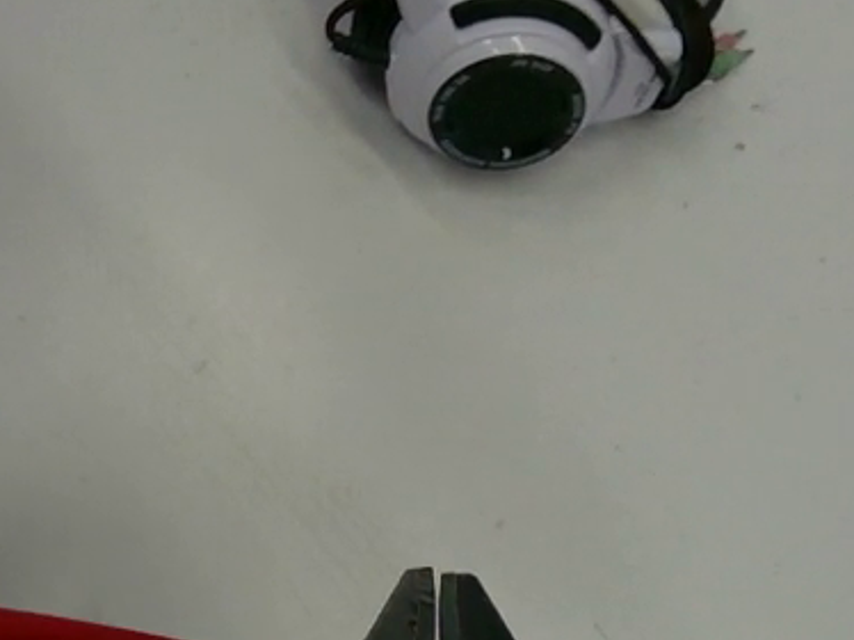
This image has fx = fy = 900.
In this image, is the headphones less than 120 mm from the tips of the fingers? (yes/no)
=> no
